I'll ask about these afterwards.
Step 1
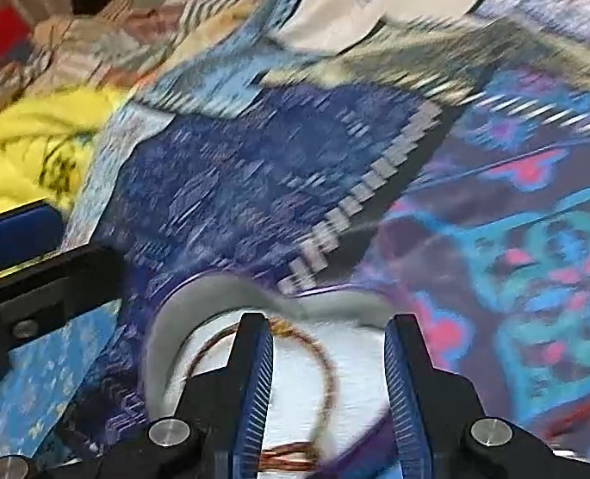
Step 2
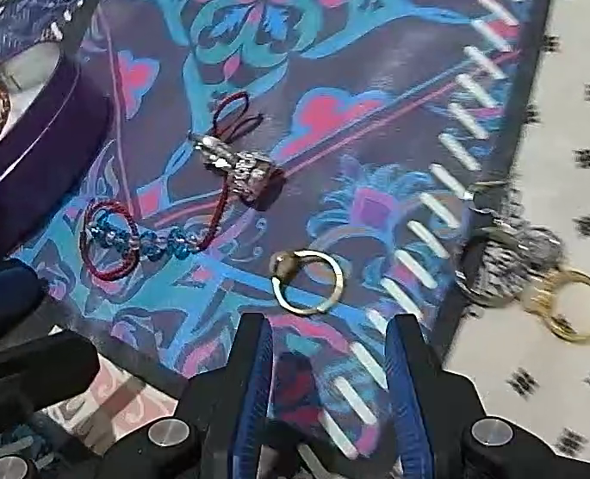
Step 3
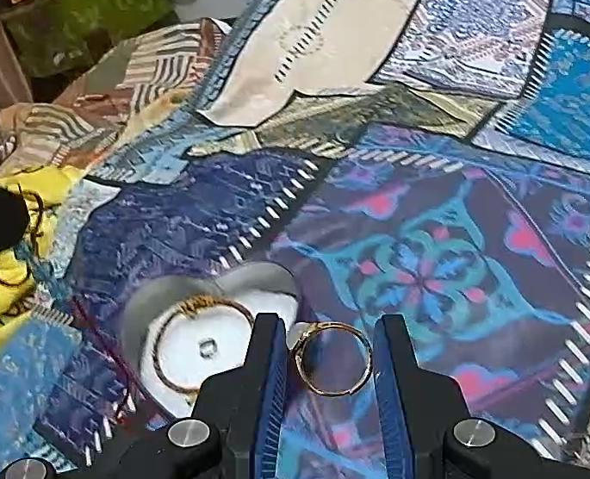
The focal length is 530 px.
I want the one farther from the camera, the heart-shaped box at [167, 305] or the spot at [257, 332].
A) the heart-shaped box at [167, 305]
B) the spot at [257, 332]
A

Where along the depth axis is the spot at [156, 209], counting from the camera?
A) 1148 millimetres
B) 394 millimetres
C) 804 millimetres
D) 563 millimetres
B

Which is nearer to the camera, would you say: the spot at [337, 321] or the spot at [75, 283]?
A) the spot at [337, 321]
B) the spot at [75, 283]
A

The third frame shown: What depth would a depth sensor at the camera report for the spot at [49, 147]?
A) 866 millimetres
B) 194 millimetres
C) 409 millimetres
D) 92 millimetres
A

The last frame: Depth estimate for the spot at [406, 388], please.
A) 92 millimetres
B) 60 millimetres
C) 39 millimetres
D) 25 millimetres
A

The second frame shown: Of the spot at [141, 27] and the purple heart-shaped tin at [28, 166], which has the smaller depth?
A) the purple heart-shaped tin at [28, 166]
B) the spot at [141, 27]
A

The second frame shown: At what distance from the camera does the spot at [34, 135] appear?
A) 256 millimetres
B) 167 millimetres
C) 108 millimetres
B

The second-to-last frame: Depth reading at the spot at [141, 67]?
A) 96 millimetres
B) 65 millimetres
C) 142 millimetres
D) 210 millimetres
D

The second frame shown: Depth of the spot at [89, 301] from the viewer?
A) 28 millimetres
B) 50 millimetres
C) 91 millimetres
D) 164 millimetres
D

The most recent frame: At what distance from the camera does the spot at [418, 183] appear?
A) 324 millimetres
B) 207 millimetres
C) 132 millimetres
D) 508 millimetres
A

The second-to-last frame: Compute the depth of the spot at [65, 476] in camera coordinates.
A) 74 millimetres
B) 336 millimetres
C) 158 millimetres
A

